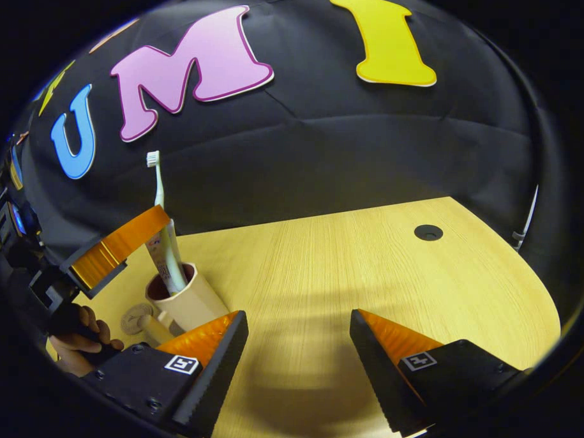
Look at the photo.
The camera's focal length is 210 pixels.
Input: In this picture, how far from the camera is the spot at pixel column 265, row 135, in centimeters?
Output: 35 cm
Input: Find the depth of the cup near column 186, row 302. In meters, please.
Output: 0.17 m
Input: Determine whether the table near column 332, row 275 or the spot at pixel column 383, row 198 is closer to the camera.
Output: The table near column 332, row 275
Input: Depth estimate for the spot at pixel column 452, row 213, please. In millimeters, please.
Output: 318 mm
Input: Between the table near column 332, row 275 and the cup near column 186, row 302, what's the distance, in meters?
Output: 0.19 m
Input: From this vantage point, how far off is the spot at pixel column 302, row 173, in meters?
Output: 0.40 m
